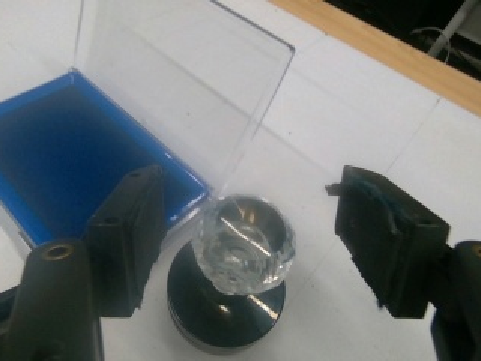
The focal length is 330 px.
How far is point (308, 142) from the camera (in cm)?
23.4
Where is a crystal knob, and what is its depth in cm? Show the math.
Position in the image: (242, 251)
Edge pixels: (214, 207), (274, 287)
Size in pixels = sqrt((274 - 214)^2 + (287 - 207)^2) = 100 px
True size ≈ 3.2 cm
Depth = focal length * true size / size in pixels = 330 * 3.2 / 100 = 10.6 cm
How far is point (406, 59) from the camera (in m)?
0.353
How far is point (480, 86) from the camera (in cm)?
34.1
